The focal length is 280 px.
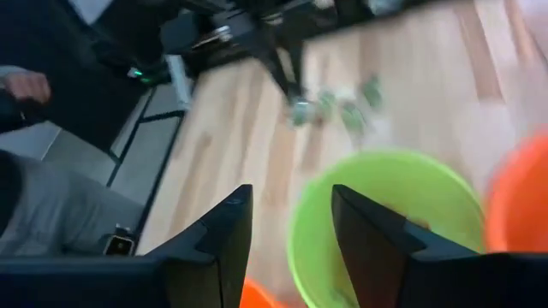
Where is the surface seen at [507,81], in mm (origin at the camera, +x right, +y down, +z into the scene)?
(280, -86, 330)

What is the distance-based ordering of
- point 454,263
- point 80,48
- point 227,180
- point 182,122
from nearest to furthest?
point 454,263 → point 227,180 → point 182,122 → point 80,48

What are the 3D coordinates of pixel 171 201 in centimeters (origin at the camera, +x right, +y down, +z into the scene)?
(-18.3, 8.6, 49.9)

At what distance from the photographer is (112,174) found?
2244mm

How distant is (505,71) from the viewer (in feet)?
1.106

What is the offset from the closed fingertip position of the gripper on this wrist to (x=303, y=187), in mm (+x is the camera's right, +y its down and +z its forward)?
(31, 29, 280)

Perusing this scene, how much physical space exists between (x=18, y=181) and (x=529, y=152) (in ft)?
3.039

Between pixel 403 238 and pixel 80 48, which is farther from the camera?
pixel 80 48

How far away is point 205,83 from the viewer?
64.2cm

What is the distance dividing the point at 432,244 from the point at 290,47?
0.651 feet

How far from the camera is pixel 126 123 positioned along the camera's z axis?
2.562 m

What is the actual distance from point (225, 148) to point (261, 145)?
7.7cm

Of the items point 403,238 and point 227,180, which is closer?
point 403,238

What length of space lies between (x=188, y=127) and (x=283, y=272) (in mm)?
368

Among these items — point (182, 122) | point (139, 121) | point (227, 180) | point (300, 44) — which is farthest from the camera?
point (139, 121)

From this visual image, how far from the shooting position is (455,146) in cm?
32.2

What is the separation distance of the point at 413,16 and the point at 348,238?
1.587ft

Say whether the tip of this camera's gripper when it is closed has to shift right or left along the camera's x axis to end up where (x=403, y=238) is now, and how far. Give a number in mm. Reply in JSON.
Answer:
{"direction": "right", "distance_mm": 20}

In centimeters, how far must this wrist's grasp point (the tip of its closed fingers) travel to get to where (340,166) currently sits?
15.2

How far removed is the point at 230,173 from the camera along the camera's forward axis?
46.7 cm

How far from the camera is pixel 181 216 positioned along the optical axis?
0.470m

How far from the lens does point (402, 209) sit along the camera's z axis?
0.977 ft

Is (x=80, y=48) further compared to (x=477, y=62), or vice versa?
(x=80, y=48)

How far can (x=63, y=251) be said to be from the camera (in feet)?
2.346

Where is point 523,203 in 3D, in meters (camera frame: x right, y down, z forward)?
(0.172, 0.034, 0.190)

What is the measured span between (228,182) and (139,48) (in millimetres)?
543

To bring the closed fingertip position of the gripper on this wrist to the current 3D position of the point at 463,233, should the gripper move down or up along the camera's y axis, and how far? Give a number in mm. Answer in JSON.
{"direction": "down", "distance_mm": 46}
